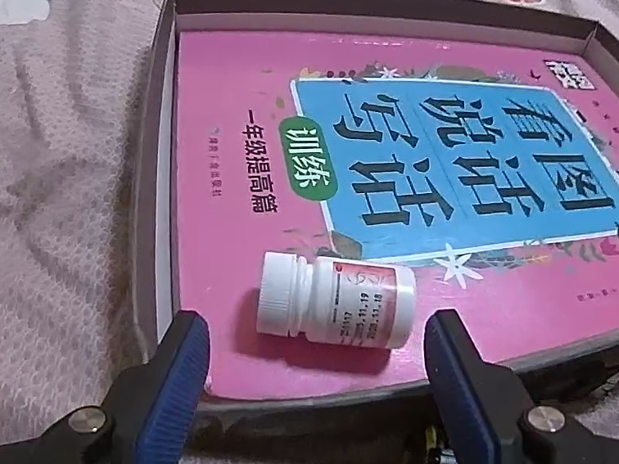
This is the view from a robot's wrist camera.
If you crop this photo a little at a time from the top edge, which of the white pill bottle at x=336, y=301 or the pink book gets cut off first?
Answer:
the pink book
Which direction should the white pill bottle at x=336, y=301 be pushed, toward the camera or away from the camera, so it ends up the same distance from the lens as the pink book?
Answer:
away from the camera
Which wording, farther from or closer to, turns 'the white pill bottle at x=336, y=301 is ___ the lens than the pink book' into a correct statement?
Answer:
closer to
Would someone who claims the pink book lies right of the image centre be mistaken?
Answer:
no
